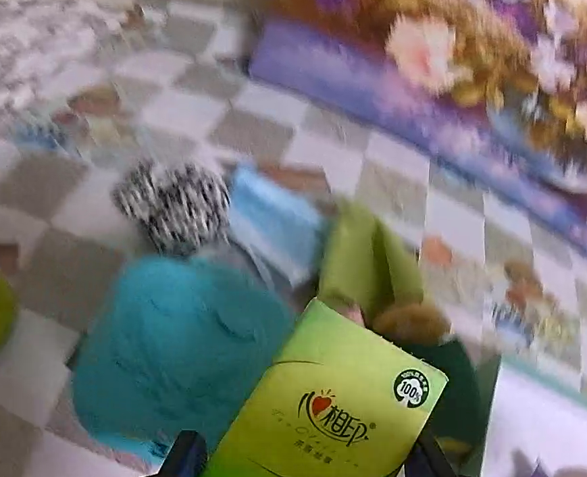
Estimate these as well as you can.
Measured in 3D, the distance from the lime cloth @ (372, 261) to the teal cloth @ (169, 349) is 6.1 inches.
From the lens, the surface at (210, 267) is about 7.0 inches away.
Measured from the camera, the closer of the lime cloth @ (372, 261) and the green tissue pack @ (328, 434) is the green tissue pack.
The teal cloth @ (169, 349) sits 5.8 inches from the camera.
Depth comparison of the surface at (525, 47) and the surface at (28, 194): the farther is the surface at (525, 47).
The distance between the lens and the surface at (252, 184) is 11.2 inches.
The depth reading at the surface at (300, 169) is 13.9 inches.
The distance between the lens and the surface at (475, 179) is 16.7 inches.
